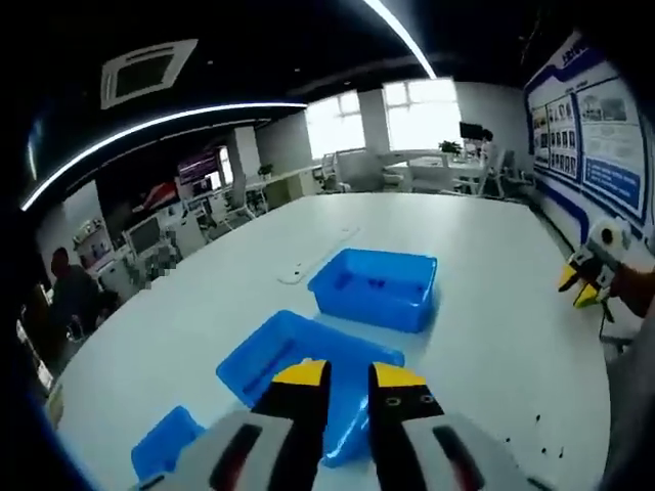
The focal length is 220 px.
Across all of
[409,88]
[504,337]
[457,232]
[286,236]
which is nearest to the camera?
[504,337]

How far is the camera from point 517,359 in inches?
6.98

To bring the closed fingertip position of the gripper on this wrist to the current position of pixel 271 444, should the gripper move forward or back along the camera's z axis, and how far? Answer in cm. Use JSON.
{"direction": "back", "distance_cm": 7.9}

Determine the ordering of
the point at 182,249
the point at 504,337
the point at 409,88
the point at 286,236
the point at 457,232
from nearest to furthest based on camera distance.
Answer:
the point at 504,337
the point at 457,232
the point at 286,236
the point at 182,249
the point at 409,88

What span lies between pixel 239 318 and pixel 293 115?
539.4 centimetres

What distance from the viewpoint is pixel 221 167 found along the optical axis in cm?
467.6

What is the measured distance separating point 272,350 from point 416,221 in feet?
1.694

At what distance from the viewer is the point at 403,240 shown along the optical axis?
492mm

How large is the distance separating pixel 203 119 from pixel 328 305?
474.6 cm

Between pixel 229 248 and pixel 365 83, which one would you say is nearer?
pixel 229 248

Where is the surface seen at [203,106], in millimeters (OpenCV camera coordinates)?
(-2301, -2619, 2235)

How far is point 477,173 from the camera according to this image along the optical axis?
1.651 metres

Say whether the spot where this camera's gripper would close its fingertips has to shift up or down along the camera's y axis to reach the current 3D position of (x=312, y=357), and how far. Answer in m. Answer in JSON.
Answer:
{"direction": "down", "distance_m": 0.063}

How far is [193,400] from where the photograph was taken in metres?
0.195

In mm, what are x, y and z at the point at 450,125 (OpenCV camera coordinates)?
(2092, -2725, 3134)

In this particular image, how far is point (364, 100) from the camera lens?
3579 millimetres

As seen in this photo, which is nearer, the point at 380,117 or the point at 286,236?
the point at 286,236

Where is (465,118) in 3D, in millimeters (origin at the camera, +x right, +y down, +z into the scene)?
(2328, -2815, 2887)

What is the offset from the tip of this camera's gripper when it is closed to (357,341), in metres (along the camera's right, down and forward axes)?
(0.017, 0.024, 0.080)

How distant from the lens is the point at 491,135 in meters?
2.619

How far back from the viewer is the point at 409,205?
2.434ft

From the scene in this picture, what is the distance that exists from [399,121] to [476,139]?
62.74 inches

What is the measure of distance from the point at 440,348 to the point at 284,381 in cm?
20.9

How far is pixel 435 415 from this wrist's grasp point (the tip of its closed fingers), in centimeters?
7.3

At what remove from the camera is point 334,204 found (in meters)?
0.910

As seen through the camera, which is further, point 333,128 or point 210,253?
point 333,128

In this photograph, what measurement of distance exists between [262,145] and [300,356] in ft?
20.062
